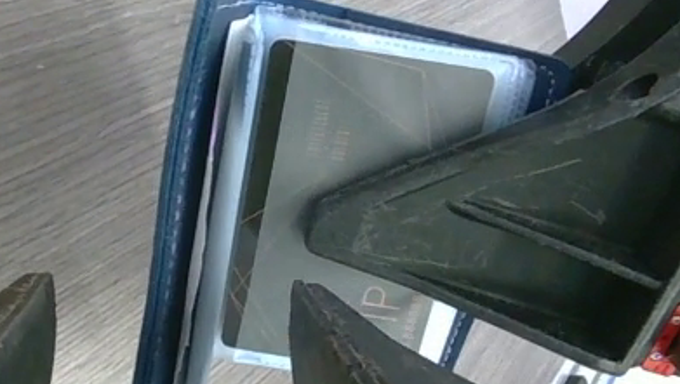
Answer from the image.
please estimate depth for point (291, 58)
I need it in cm. Just the number. -> 17.7
For this image, determine the depth of point (186, 226). I need it in cm. Just the number. -> 13.2
Could you tell me how far apart point (486, 376) and point (291, 58) really are? I need it in cm. Just the number. -> 35.9
is point (385, 176) more distant from the lens than point (486, 376)
Write 1 for yes and 0 for no. -> 0
Can you estimate how far point (186, 226) is from point (385, 176)? I need it in cm. Just the number. -> 6.7
what depth is point (600, 325) at
I need it in cm. Just the number. -> 19.5
Does point (625, 16) lie farther from the camera than point (346, 58)? Write 1 for yes and 0 for no. -> 1
